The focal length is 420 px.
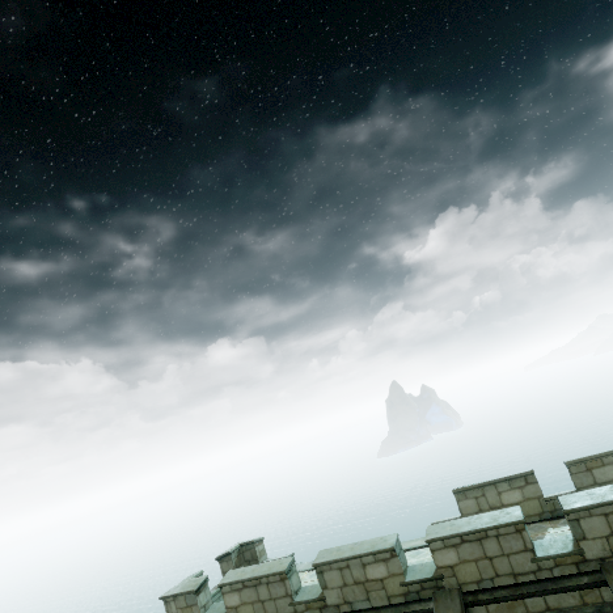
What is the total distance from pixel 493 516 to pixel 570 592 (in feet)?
6.34

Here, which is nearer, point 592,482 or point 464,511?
point 592,482

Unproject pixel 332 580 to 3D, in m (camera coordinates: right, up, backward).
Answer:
(0.66, -6.83, -9.78)

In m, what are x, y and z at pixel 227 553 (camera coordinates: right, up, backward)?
(-2.72, -8.64, -14.02)

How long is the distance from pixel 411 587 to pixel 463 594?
3.74 feet

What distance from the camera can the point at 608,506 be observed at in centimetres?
778

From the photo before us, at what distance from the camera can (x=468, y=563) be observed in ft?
28.3

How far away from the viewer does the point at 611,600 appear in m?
7.51

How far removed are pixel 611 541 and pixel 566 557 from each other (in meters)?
0.90

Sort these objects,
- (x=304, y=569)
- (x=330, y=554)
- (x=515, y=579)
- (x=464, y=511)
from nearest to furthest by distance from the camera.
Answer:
(x=515, y=579)
(x=330, y=554)
(x=464, y=511)
(x=304, y=569)

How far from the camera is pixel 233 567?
45.6 ft

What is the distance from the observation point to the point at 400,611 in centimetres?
892

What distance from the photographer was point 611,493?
7.98m

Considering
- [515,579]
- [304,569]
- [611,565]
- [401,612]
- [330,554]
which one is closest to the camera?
[611,565]

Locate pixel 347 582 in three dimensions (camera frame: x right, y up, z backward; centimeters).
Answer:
(104, -677, -963)

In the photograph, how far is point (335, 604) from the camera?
9.66 metres

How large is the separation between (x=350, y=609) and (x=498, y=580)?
360 centimetres

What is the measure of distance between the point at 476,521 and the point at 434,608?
2077 millimetres

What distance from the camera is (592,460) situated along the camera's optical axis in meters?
10.7

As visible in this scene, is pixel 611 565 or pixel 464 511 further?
pixel 464 511

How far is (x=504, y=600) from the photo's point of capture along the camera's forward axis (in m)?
8.17

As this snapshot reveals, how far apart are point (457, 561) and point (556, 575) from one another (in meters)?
1.95
